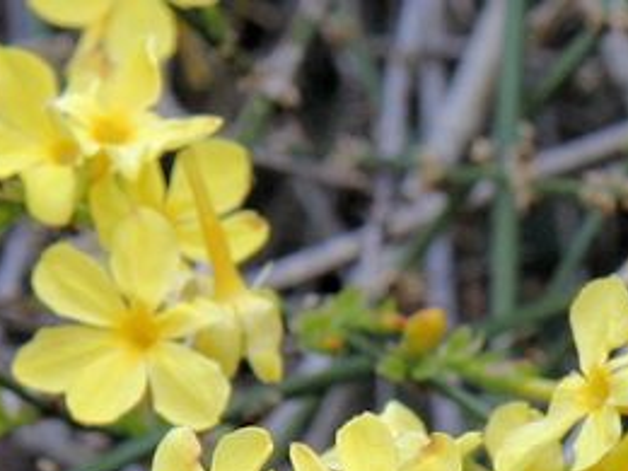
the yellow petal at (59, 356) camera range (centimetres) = 32.5
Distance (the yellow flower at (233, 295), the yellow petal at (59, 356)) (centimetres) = 2.1
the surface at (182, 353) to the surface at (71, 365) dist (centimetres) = 1.4
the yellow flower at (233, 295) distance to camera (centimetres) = 32.9
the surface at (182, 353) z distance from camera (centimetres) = 32.1
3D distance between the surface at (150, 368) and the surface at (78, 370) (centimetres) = 0.9
